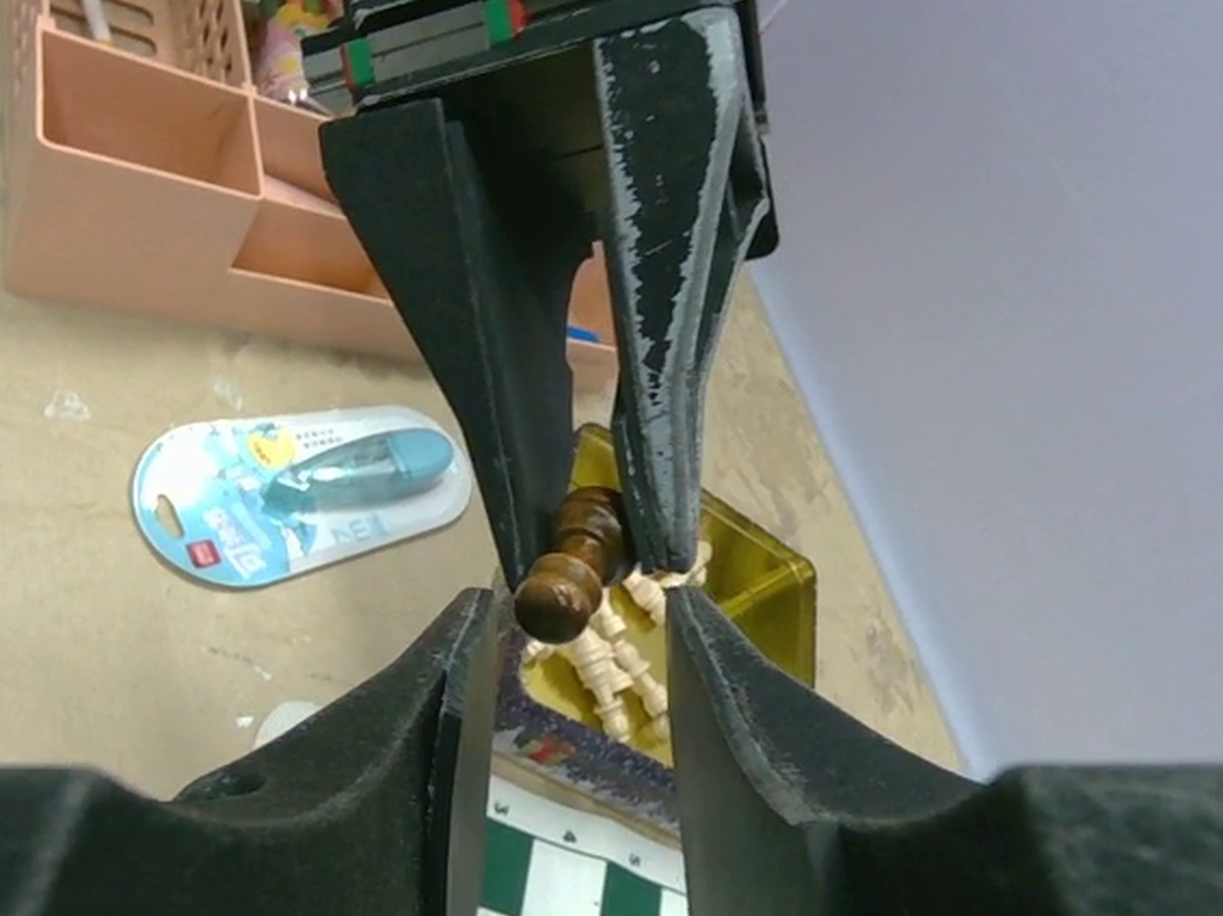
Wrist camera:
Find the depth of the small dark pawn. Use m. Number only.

0.140

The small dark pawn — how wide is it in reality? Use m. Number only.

0.011

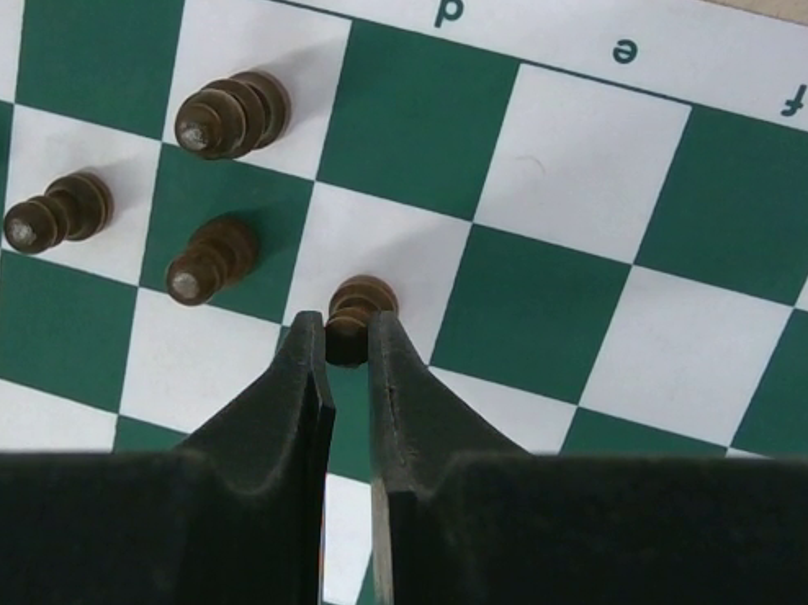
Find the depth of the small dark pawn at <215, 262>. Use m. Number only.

0.152

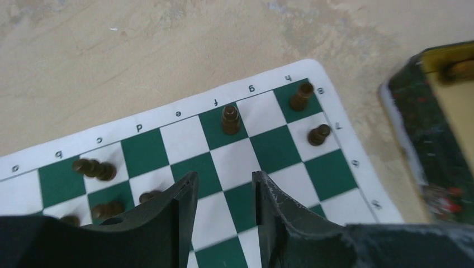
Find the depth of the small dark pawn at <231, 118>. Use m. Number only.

0.190

